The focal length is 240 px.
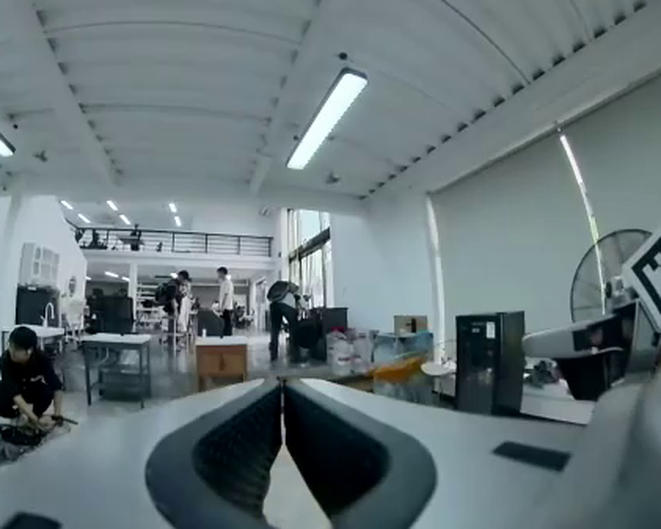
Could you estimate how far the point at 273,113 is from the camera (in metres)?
1.879

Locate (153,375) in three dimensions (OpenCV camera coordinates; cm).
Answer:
(-219.4, 148.1, 232.3)

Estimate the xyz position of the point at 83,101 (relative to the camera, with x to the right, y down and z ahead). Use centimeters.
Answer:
(-210.0, -149.8, 111.1)

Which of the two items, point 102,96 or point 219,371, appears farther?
point 219,371

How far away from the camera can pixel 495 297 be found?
2.529m

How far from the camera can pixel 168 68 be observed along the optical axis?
1191mm

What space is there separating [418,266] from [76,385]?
195.03 inches

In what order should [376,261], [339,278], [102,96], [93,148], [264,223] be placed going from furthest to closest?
[264,223]
[339,278]
[376,261]
[93,148]
[102,96]

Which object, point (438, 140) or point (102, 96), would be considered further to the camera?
point (438, 140)

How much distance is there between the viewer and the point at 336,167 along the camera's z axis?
123.16 inches

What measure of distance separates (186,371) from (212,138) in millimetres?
2957

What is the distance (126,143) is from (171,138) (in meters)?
0.579

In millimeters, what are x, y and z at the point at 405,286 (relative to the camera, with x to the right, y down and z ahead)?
(1095, 317, 3456)

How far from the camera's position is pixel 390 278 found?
373.2 centimetres

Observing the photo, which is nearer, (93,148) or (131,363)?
(93,148)

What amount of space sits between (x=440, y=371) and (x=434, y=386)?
0.576m

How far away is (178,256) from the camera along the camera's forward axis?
5367 mm

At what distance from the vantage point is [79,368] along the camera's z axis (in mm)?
1922

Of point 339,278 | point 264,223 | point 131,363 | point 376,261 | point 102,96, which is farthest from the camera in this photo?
point 264,223

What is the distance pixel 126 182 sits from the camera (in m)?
2.375

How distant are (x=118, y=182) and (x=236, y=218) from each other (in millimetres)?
3912

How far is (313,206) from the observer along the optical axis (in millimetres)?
3750

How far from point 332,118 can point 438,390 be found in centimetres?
318.2
